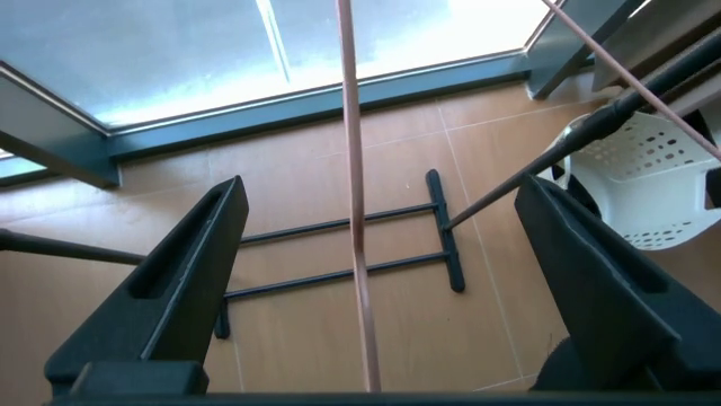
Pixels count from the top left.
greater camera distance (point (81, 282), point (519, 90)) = point (519, 90)
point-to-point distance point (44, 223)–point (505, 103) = 63 in
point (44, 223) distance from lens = 46 in
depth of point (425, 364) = 42 in
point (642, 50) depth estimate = 41 in
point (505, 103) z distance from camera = 52 in
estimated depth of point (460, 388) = 41 in
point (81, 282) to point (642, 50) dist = 71 in
